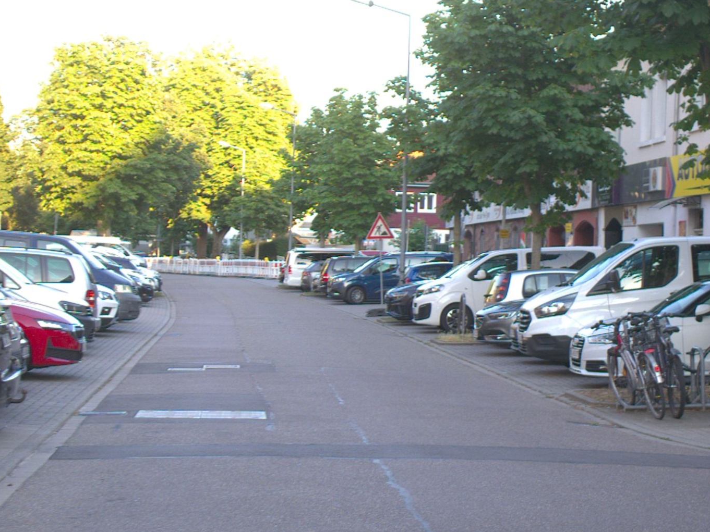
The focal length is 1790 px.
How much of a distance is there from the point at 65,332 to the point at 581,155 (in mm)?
14734

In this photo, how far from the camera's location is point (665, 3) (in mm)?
19286

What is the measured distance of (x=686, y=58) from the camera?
65.9ft

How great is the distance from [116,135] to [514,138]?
3199 centimetres

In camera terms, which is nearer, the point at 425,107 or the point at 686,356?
the point at 686,356

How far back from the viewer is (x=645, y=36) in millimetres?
21802

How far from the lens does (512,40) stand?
3426 centimetres

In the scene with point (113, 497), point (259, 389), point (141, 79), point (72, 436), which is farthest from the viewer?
point (141, 79)

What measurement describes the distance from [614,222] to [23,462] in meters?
40.5

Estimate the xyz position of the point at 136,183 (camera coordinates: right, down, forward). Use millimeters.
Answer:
(-8061, -3018, 65844)

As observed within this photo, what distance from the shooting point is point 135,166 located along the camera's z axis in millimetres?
65896

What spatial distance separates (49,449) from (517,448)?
3990mm

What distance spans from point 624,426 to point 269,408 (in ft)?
12.2

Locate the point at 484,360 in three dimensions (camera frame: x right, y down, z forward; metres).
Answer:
(2.20, 1.60, 30.33)

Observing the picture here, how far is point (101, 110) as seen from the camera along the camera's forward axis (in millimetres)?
66346

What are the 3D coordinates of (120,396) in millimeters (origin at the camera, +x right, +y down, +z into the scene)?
(-2726, 1508, 20698)

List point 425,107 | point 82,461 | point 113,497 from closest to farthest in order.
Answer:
point 113,497 < point 82,461 < point 425,107

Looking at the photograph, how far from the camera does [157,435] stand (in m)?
16.0

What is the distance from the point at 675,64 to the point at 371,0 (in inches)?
1138

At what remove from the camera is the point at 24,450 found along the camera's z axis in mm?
14436

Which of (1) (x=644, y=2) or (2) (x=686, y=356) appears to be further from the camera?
(1) (x=644, y=2)

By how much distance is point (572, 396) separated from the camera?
22524 mm

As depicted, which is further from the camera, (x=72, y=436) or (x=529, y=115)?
(x=529, y=115)
